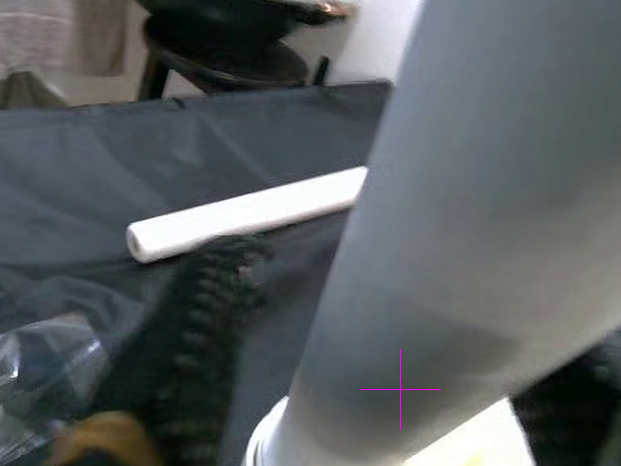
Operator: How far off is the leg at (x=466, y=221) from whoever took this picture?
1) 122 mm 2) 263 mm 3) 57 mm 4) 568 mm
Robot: 3
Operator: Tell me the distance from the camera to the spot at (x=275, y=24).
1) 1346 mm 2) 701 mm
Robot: 2
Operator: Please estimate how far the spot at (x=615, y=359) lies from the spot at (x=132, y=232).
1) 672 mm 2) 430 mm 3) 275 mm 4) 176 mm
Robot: 3
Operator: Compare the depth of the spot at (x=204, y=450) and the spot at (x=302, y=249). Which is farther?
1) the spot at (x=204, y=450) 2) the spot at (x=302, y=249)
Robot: 2
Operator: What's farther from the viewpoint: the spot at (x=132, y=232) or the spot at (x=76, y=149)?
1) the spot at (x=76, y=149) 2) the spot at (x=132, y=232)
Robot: 1
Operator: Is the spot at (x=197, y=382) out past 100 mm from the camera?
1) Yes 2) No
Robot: 2
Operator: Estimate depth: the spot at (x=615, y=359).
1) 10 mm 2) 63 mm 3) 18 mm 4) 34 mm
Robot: 2
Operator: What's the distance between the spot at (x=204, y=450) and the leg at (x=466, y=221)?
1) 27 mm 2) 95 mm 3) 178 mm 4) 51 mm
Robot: 4
